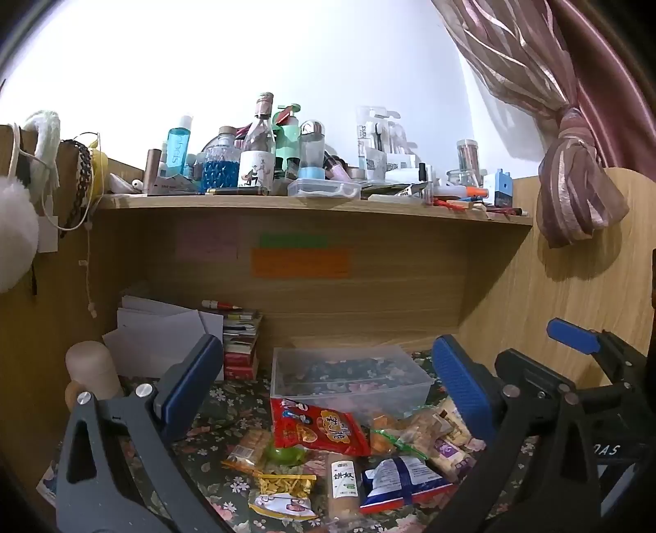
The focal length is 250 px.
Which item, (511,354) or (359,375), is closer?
(511,354)

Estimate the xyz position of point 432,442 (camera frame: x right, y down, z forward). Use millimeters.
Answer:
(124, 210, 227)

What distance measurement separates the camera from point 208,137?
45.7 cm

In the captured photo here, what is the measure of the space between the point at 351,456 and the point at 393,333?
1.200 feet

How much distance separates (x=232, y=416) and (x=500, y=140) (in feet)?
2.628

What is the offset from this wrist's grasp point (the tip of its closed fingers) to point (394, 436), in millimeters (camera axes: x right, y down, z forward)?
(78, 166, 109)

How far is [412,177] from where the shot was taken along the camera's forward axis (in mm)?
403

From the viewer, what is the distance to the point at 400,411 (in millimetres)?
344

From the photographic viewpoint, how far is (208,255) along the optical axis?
484 mm

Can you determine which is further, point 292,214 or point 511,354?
point 292,214

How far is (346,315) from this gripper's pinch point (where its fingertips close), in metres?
0.427

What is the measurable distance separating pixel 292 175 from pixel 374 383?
1.362 feet

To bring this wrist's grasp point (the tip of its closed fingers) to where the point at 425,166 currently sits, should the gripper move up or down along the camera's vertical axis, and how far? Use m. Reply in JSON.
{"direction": "up", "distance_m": 0.177}

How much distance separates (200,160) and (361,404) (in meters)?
0.502

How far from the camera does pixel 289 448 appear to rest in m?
0.253

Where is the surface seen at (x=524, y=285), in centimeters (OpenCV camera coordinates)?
(37.9, 3.7, 38.0)

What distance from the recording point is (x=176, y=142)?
339mm

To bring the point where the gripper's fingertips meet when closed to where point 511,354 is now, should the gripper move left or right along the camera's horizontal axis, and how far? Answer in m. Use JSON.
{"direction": "right", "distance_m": 0.094}

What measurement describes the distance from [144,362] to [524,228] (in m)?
0.739

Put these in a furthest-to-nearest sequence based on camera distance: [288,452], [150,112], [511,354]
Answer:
[150,112] → [288,452] → [511,354]

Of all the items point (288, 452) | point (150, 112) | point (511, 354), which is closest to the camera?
point (511, 354)

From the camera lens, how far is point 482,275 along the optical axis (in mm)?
512

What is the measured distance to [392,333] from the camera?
22.56 inches

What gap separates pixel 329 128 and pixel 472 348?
61.7 cm

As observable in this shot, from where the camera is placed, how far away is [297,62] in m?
0.457

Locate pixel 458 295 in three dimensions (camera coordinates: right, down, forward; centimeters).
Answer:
(33.6, 7.7, 58.7)

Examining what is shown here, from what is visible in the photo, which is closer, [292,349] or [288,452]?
[288,452]
